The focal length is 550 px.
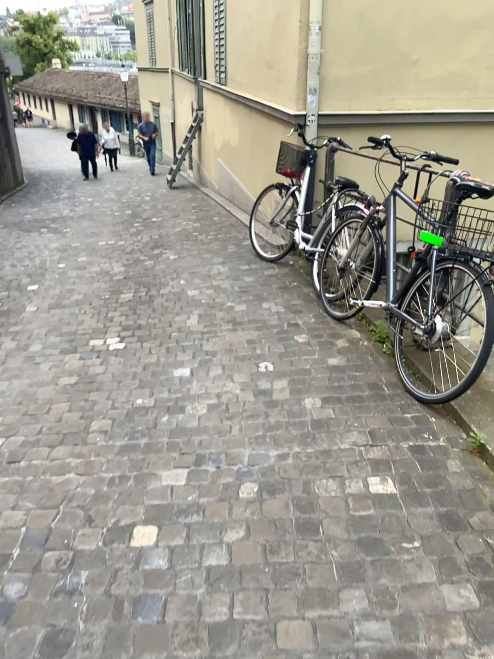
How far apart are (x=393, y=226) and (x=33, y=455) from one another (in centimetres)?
220

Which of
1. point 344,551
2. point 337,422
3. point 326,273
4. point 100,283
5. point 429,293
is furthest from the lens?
point 100,283

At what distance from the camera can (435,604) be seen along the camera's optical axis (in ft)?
5.31

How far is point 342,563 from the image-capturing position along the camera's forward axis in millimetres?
1779

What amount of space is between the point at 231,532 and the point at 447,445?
1017 millimetres

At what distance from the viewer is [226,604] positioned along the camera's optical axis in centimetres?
165

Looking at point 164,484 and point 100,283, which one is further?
point 100,283

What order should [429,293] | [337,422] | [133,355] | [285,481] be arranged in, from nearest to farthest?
[285,481]
[337,422]
[429,293]
[133,355]

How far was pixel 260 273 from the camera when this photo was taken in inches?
185

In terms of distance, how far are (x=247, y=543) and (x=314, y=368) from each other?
1326 mm

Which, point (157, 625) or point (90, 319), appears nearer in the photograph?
point (157, 625)

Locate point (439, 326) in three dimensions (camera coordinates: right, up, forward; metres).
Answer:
(0.96, -0.02, 2.73)

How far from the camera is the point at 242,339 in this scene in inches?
136

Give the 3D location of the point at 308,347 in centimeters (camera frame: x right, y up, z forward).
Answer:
(38, -15, 331)

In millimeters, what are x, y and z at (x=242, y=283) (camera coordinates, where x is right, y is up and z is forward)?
(-33, 317, 4477)

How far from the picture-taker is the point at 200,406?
272 centimetres

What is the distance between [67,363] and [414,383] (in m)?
1.97

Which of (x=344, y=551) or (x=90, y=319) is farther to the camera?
(x=90, y=319)

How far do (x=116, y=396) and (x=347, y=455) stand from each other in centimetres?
124

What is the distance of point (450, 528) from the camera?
6.24ft

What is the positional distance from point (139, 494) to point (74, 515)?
0.80 ft

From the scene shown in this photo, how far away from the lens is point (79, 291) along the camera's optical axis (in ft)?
14.8

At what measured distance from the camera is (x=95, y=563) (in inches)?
71.6
